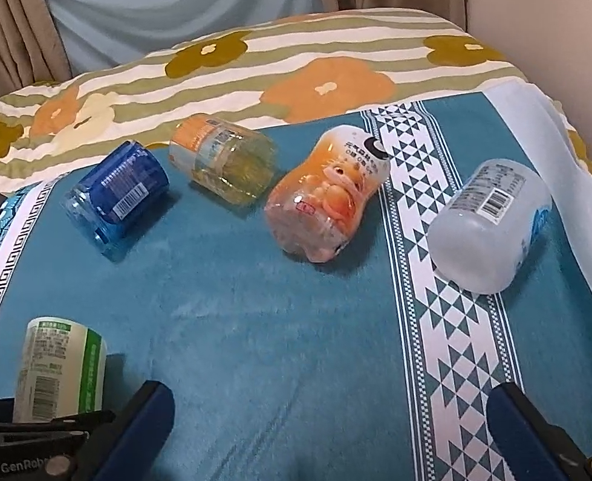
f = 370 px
<question>Depth to the surface at (483, 37), please. Use centimeters. Format: JSON</question>
<answer>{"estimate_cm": 104.0}</answer>
<question>Measure how much further back the floral striped bedspread at (266, 68) is relative to the surface at (230, 309). Use centimeters. Format: JSON</question>
<answer>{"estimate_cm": 61.6}</answer>
<question>Which is farther away in this picture, the surface at (71, 410) or the surface at (183, 115)? Format: JSON</question>
<answer>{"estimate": "surface at (183, 115)"}</answer>
